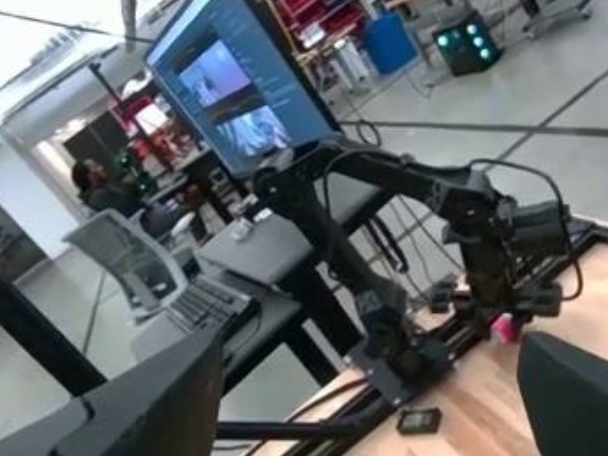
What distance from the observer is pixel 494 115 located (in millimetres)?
4254

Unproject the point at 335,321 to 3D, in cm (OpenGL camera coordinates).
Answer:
(7.2, -21.2, -128.1)

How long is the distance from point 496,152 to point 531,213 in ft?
10.401

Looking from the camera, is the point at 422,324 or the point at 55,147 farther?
the point at 55,147

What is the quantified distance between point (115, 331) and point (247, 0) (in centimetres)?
449.5

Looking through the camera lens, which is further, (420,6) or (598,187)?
(420,6)

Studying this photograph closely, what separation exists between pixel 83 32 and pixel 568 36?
411.5 centimetres

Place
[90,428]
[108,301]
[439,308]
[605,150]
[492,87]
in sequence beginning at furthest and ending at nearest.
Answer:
[108,301]
[492,87]
[605,150]
[439,308]
[90,428]

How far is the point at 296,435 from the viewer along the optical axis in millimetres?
831

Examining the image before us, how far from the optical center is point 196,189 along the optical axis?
13.137ft

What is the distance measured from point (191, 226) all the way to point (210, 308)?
2.271 metres

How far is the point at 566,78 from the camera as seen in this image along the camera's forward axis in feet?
13.241

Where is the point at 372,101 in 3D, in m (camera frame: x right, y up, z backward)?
(0.799, 1.459, -6.664)

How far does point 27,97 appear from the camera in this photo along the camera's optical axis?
5079 millimetres

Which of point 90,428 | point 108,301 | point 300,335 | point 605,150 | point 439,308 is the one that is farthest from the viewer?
point 108,301

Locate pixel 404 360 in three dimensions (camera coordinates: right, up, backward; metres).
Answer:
(0.154, -0.202, -0.860)

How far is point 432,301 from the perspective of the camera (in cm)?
84.8

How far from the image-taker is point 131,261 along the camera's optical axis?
331.3 centimetres

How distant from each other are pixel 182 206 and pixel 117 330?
1808mm

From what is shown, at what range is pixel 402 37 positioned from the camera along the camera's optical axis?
6205 mm

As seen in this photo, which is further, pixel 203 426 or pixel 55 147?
pixel 55 147

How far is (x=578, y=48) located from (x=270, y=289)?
13.319 ft

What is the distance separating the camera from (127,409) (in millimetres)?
71
